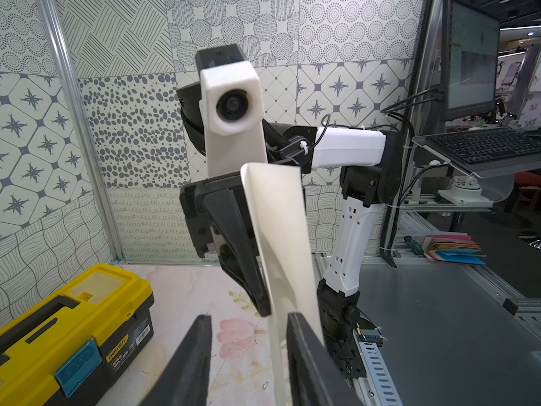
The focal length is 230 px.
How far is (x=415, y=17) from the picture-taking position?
24.46 inches

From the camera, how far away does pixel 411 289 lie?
29.18 inches

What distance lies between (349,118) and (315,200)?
0.265 meters

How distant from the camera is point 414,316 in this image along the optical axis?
65.7 cm

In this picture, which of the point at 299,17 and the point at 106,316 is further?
the point at 299,17

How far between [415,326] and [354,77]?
0.648 m

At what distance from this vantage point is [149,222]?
842 mm

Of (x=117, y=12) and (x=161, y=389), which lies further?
(x=117, y=12)

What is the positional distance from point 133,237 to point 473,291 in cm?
115.3

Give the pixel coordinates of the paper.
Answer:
[279,229]

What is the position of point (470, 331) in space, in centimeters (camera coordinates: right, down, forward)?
(49.3, 29.7, 62.4)

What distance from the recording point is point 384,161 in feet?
1.387

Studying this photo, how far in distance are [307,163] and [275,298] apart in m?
0.201

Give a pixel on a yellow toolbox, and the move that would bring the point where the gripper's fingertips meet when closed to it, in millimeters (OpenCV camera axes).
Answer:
(52, 317), offset (-407, 156, 304)

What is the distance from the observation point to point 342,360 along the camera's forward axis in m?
0.530

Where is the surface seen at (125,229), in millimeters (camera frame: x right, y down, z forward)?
(-576, 99, 853)

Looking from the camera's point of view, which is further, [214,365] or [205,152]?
[214,365]

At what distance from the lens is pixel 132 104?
680 millimetres

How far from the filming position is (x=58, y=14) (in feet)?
1.922
